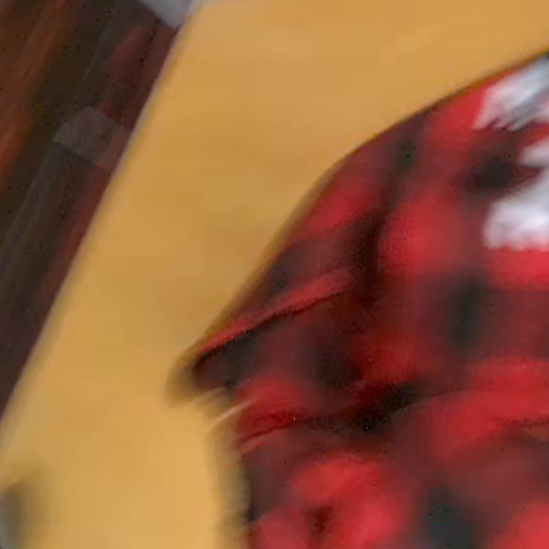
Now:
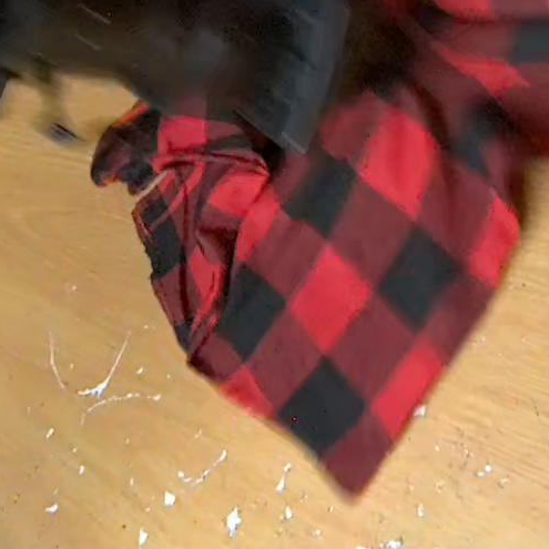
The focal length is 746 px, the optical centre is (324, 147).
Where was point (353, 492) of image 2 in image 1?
out of view
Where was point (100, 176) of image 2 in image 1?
[181, 388]
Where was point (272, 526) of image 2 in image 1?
out of view
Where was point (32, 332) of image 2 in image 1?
[106, 540]
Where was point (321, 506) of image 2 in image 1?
out of view
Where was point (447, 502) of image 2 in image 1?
out of view
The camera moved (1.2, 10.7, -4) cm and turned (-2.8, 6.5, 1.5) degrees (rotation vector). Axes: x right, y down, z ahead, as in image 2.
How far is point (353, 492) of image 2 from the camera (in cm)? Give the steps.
Same point in image 1: out of view, so can't triangulate
Depth ≈ 34.1 cm
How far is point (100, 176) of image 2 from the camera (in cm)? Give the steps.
Same point in image 1: (181, 388)
Lens distortion: small, but non-square pixels can throw off triangulation
Depth ≈ 51.6 cm
